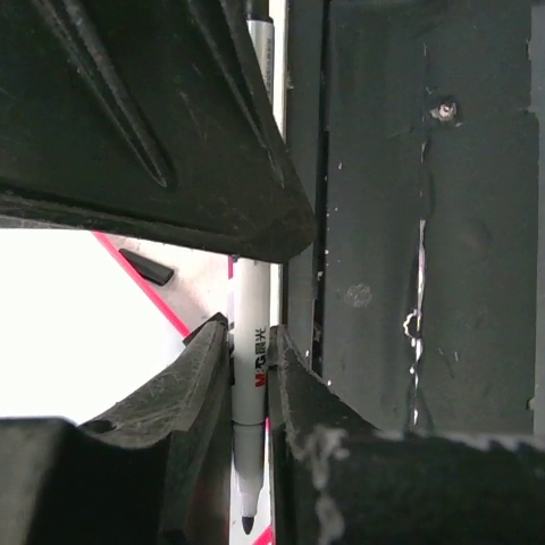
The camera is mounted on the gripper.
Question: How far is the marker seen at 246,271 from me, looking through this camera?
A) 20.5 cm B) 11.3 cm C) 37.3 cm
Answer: B

